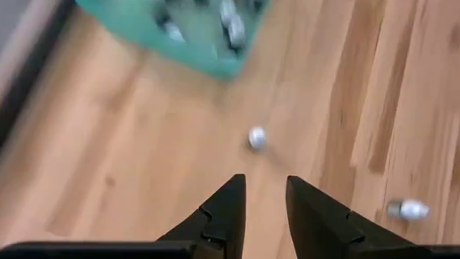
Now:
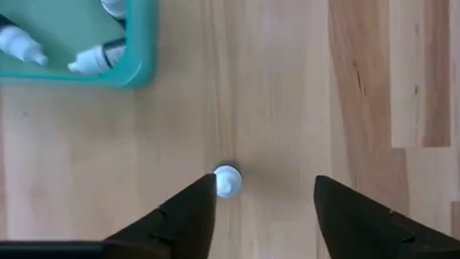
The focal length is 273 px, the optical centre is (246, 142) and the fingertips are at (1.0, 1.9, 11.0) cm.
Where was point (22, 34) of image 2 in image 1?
[177, 28]
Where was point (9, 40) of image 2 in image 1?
[171, 28]
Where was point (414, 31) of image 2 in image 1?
[377, 108]
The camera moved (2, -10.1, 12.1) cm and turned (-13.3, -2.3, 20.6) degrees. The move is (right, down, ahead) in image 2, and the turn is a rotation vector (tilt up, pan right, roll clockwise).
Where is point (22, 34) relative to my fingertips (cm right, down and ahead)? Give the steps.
Same point in image 1: (177, 28)
Lens distortion: small
With the camera's turn undone = (177, 28) rotated by (13.3, 2.3, -20.6) degrees = (129, -17)
Parallax in x = 129 - 22 = 107 px
Pixels from centre = 129 - 246 = -117 px
Depth = (focal length * move right - pixels from centre * move ahead) / parallax = (273 * 2 - (-117) * 12.1) / 107 = (546 - (-1415.7)) / 107 = 1961.7 / 107 = 18.3 cm
Right of the camera: about -15.3 cm
Down from the camera: about -7.4 cm
From the fingertips = (right, down, depth) - fingertips = (-15.3, -7.4, 18.3) - (1.0, 1.9, 11.0) = (-16.3, -9.3, 7.3) cm
Is that point where the fingertips would close? no
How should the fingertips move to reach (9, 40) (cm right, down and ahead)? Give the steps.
Same point in image 1: (171, 28)
Lens distortion: small
With the camera's turn undone = (171, 28) rotated by (13.3, 2.3, -20.6) degrees = (123, -14)
Parallax in x = 123 - 9 = 114 px
Pixels from centre = 123 - 246 = -123 px
Depth = (focal length * move right - pixels from centre * move ahead) / parallax = (273 * 2 - (-123) * 12.1) / 114 = (546 - (-1488.3)) / 114 = 2034.3 / 114 = 17.8 cm
Right of the camera: about -15.7 cm
Down from the camera: about -6.8 cm
From the fingertips = (right, down, depth) - fingertips = (-15.7, -6.8, 17.8) - (1.0, 1.9, 11.0) = (-16.7, -8.7, 6.8) cm
Is that point where the fingertips would close? no
